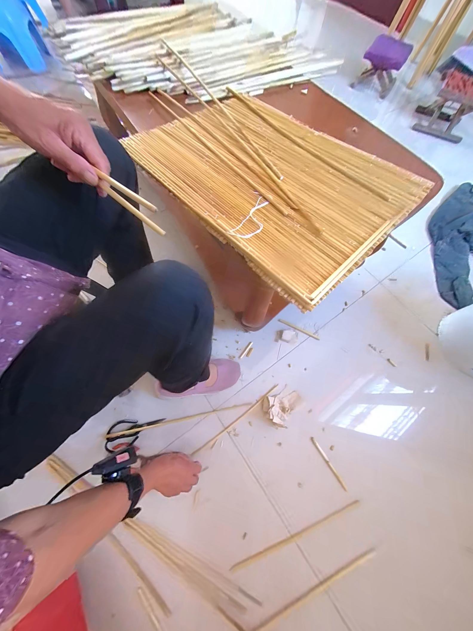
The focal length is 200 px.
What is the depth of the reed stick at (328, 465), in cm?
58.5
